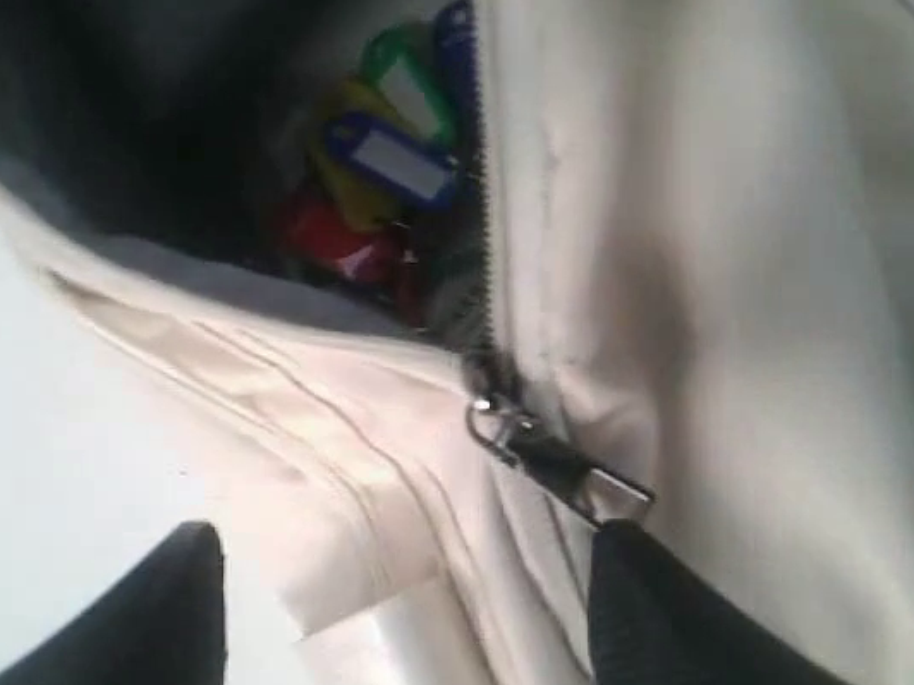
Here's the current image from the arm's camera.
**Question:** to point at the grey zipper slider how must the gripper move in left right and up down
Answer in a sentence.
**Answer:** Lining the jaws up with the grey zipper slider requires a translation of 2.0cm to the right and 0.6cm up.

**Question:** Along the tool's pointing axis, how far past the tip is the grey zipper slider? Answer in a sentence.
**Answer:** The approach-axis offset between the TCP and the grey zipper slider is 3.3cm.

